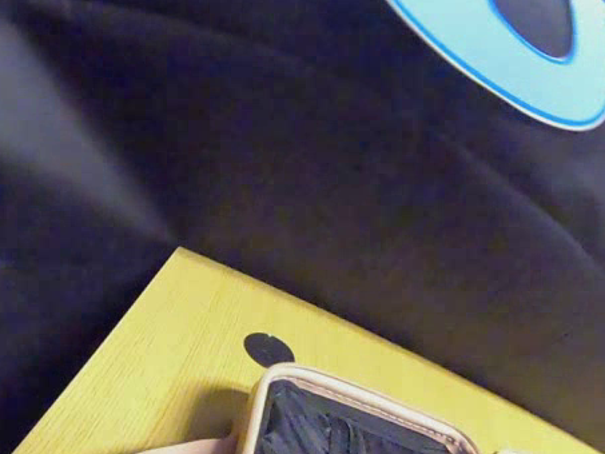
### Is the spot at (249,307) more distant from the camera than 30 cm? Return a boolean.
true

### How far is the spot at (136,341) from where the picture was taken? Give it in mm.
358 mm

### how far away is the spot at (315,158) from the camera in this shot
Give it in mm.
432 mm

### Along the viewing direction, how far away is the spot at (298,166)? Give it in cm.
44.1 cm

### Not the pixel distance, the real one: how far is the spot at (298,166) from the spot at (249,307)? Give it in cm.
19.5 cm

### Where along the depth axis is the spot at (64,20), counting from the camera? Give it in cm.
34.3 cm

